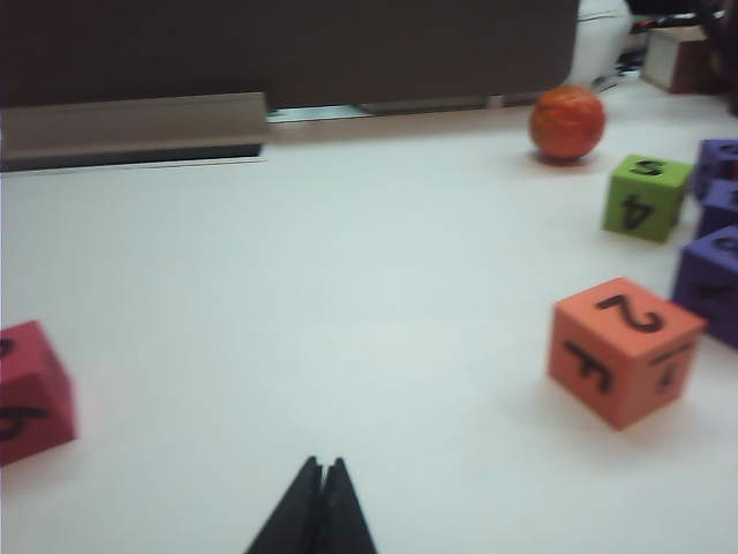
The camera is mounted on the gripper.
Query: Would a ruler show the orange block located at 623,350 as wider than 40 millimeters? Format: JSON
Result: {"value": true}
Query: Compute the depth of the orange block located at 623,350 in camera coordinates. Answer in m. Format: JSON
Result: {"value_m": 0.244}
